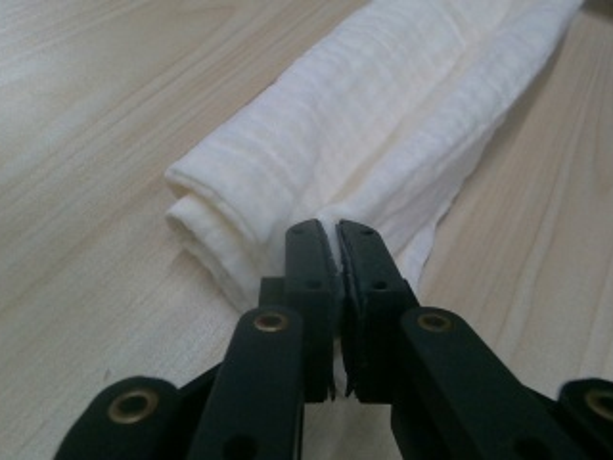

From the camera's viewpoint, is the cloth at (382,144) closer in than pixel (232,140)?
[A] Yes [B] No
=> [B]
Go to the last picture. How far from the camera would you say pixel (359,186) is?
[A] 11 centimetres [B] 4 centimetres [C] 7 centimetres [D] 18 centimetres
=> [A]
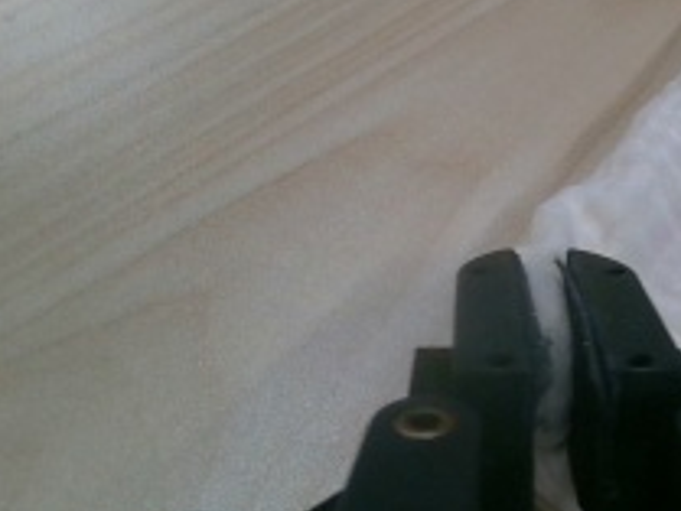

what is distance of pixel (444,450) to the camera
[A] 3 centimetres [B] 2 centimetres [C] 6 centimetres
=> [C]
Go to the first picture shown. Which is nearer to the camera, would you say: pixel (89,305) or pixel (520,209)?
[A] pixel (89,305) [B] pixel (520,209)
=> [A]
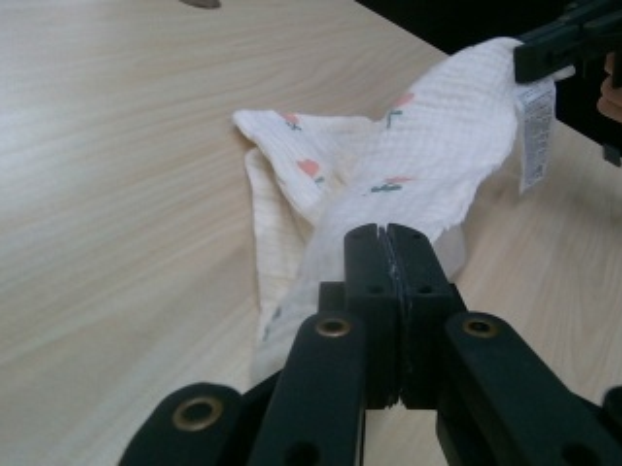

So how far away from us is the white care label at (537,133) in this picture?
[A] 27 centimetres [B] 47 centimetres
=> [A]
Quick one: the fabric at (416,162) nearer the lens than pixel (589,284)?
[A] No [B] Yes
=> [B]
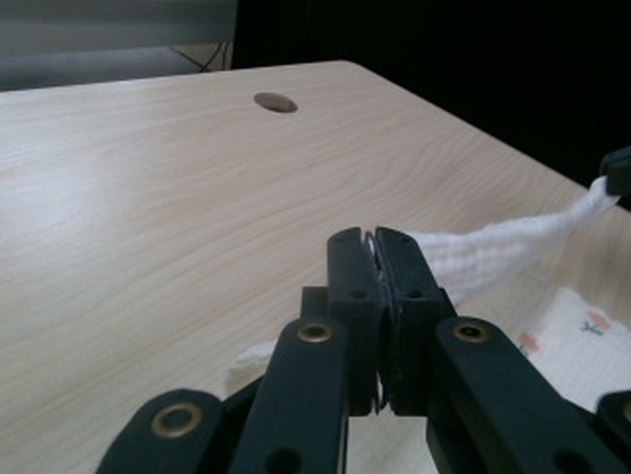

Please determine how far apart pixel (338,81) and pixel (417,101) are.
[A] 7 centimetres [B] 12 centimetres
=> [B]
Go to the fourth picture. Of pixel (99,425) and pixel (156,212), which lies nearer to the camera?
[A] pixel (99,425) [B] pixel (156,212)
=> [A]
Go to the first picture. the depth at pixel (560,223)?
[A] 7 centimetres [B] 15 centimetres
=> [B]
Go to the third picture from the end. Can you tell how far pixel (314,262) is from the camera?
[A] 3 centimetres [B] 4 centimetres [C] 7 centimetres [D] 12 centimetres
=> [D]
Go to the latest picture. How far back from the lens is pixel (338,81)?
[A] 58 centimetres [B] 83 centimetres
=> [A]
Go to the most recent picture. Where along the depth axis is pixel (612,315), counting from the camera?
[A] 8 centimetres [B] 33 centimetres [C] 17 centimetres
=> [B]
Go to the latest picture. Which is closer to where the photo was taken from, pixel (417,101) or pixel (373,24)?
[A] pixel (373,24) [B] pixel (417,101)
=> [B]
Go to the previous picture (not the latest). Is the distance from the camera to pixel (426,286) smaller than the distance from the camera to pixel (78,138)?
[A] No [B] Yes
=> [B]
